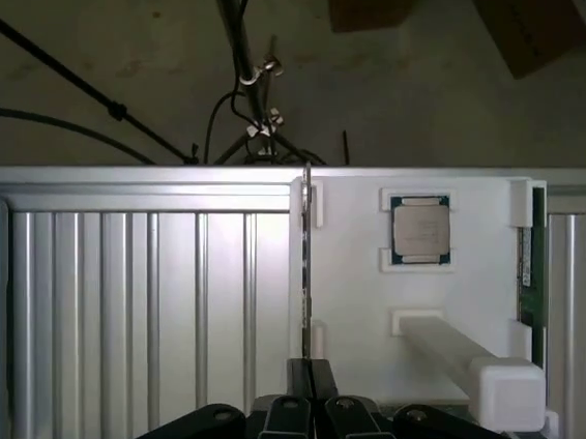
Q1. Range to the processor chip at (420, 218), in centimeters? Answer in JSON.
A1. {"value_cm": 30.9}

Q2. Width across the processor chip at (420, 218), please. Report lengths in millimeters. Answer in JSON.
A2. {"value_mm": 44}

